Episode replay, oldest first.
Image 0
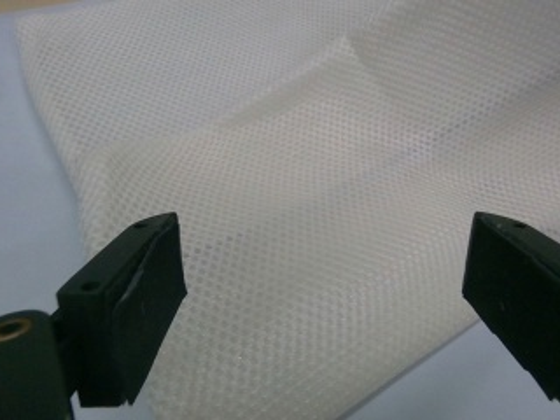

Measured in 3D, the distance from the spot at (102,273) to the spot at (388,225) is 17 centimetres.
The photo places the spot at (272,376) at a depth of 16 centimetres.
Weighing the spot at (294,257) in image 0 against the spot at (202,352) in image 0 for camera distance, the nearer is the spot at (202,352) in image 0.
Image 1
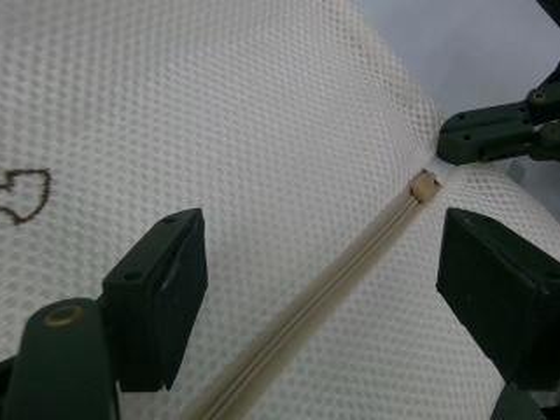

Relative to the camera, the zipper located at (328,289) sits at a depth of 15 centimetres.
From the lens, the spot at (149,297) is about 7 centimetres away.
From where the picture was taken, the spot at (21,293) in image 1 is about 11 centimetres away.
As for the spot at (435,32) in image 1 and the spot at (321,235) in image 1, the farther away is the spot at (435,32) in image 1.
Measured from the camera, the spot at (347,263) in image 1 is 15 centimetres away.
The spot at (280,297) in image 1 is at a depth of 14 centimetres.
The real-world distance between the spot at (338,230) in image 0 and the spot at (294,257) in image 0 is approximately 3 centimetres.
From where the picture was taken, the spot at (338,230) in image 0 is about 21 centimetres away.
